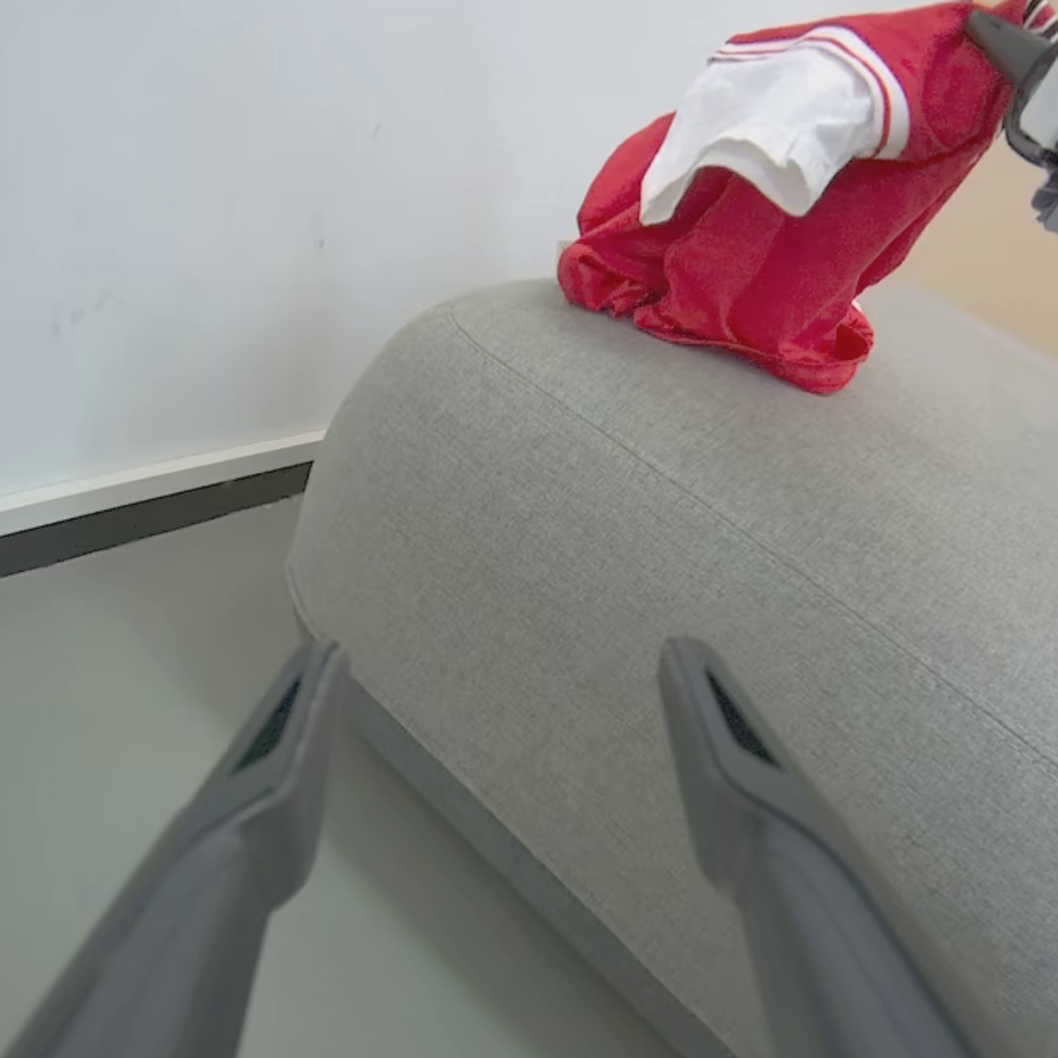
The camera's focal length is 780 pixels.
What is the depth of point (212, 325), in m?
0.600
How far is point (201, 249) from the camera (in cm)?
55.0
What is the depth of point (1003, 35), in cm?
32.7
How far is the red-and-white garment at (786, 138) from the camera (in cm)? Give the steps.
Real span ≈ 13.8 cm
Edges: (693, 83), (928, 223)
Span in the image = sqrt((928 - 693)^2 + (223 - 83)^2) = 274 px
Depth = focal length * real span / span in the image = 780 * 13.8 / 274 = 39.3 cm
